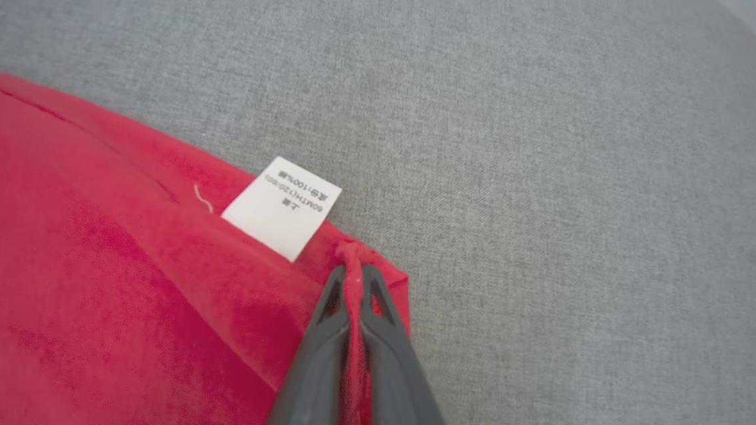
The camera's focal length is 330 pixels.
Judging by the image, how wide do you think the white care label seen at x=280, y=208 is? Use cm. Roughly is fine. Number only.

3

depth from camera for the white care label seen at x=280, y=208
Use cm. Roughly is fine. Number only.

11

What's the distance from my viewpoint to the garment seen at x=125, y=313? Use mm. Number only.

95

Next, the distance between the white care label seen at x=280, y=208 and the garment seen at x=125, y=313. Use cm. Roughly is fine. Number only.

6

